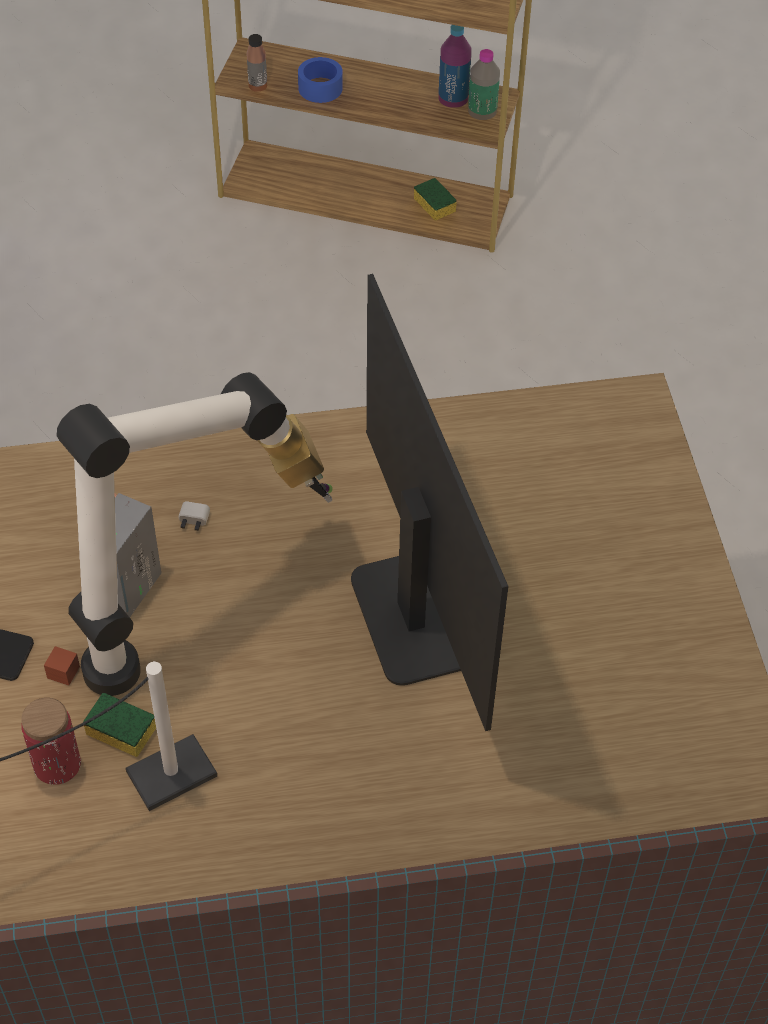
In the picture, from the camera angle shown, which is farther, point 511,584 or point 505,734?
point 511,584

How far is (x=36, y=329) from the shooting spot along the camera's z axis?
3.951 m

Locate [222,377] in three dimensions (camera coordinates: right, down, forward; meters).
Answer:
(-0.359, -0.299, 3.870)

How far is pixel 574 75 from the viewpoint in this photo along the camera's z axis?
4.522 metres

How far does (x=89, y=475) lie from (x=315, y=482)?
43.9 cm

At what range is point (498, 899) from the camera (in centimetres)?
207.6

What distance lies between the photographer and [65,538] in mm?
2685

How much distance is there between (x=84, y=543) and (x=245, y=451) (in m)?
0.565

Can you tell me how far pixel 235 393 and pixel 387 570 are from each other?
45.7cm

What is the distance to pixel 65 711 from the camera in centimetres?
234.3

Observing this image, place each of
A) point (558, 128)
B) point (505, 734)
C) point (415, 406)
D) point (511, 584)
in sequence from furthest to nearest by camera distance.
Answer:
point (558, 128) > point (511, 584) > point (505, 734) > point (415, 406)

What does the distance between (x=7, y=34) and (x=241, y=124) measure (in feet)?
2.374

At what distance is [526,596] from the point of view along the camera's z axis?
8.629ft

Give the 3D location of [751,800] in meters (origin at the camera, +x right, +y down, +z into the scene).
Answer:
(0.511, 0.401, 2.426)

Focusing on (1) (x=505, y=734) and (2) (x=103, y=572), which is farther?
(1) (x=505, y=734)

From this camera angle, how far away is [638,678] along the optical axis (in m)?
2.544

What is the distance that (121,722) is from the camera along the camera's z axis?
2448 mm
